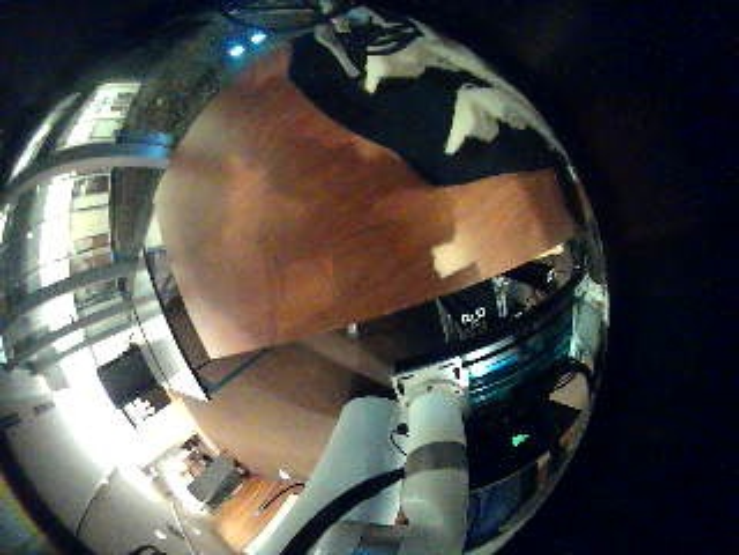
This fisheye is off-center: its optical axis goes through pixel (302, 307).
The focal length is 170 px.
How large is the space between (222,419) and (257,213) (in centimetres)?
367.5

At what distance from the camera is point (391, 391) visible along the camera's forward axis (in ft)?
3.40

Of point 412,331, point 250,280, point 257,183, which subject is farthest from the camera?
point 412,331

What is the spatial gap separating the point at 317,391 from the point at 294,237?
4.519ft

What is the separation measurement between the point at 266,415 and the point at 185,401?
3.55 m

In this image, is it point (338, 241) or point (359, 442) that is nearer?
point (338, 241)

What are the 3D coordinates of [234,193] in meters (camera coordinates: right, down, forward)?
(-0.120, -0.208, 0.266)

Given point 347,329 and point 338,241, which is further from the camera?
point 347,329

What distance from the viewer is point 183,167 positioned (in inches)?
12.37

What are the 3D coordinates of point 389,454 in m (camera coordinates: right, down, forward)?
(0.422, 0.702, 0.605)

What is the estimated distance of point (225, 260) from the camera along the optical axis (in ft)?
1.06

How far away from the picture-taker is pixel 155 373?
139.6cm

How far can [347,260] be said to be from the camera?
0.711ft

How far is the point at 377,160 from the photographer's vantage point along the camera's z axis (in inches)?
6.16

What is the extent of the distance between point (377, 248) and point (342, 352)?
40.02 inches

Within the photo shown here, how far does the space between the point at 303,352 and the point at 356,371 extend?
0.41 metres

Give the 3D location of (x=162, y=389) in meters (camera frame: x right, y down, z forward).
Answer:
(-4.430, 2.639, 4.282)

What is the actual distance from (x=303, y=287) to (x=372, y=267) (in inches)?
4.12

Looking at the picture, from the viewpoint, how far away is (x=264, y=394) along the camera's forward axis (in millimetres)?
1732

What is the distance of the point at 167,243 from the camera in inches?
17.17

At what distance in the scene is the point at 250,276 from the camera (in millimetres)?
304

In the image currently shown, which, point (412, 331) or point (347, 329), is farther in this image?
point (347, 329)

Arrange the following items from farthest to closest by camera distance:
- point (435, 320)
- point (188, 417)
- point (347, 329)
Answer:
point (188, 417) → point (347, 329) → point (435, 320)
